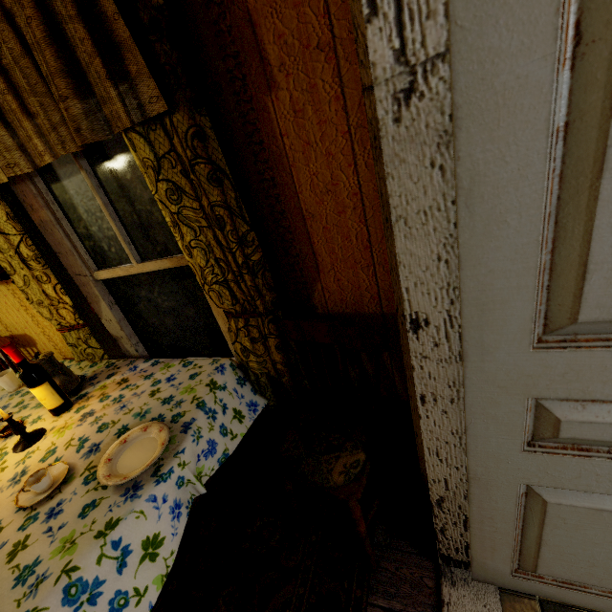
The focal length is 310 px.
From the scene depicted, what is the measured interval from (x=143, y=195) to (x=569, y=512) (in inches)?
85.7

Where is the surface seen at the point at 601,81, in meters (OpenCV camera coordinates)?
(0.44, -0.33, 0.46)

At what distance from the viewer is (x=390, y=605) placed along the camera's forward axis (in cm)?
134

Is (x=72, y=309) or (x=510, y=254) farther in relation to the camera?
(x=72, y=309)

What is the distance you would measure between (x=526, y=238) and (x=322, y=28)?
0.96 m

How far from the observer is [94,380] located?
1.99 m

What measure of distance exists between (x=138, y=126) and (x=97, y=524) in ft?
4.82

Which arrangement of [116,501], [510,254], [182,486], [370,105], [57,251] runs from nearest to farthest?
1. [510,254]
2. [370,105]
3. [116,501]
4. [182,486]
5. [57,251]

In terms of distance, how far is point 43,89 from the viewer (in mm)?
1204

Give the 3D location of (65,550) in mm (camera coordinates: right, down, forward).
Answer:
(-805, 818, 1024)

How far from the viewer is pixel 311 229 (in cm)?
138

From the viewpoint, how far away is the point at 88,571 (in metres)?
0.99

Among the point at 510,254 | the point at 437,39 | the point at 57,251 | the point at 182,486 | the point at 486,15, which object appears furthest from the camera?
the point at 57,251

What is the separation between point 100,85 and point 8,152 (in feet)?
2.24

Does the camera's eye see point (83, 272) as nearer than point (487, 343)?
No

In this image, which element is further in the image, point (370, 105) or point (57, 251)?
point (57, 251)

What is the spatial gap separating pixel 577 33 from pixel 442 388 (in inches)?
30.1

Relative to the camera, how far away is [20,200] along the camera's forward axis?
179 centimetres

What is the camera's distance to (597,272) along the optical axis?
58 centimetres

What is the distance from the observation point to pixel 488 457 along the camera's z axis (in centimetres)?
92

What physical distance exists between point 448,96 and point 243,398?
162 cm

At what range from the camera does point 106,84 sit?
1095mm

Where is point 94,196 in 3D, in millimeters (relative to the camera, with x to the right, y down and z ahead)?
(-1198, -619, 1730)
